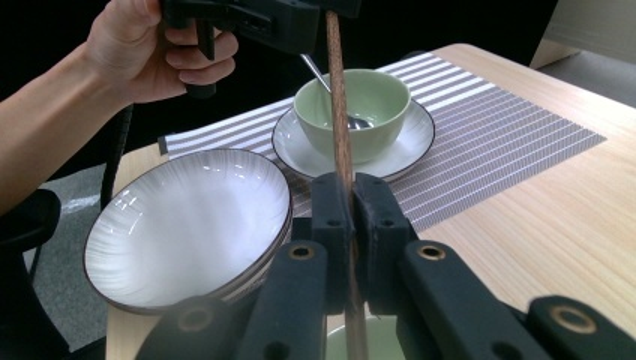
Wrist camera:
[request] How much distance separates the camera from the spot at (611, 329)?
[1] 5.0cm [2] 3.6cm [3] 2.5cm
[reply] 1
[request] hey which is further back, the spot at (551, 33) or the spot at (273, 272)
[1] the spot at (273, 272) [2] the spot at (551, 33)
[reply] 2
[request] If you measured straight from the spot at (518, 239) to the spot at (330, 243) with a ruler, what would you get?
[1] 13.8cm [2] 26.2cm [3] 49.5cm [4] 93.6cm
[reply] 2
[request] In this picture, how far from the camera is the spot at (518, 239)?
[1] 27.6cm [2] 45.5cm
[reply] 1
